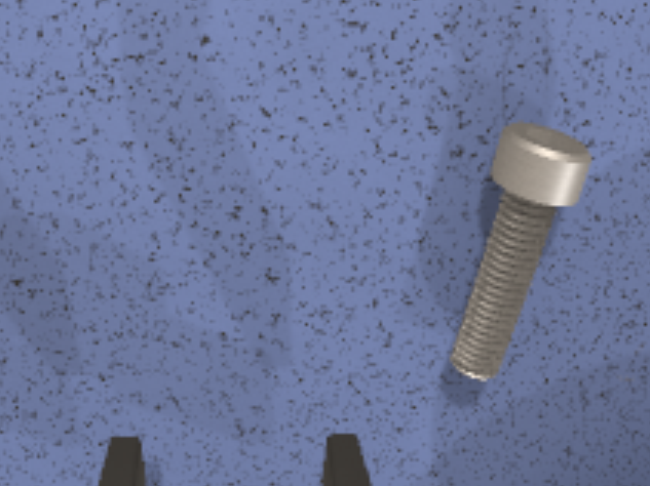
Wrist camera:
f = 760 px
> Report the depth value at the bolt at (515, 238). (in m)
The camera is 0.125 metres from the bolt at (515, 238).
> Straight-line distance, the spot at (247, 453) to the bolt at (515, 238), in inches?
Best guess: 2.9 inches.
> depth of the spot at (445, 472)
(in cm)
16.6 centimetres.
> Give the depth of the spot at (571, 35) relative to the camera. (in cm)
It's roughly 12.1 centimetres from the lens.
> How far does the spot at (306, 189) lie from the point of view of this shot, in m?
It's roughly 0.129 metres from the lens.
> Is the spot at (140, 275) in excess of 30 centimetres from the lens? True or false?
False.
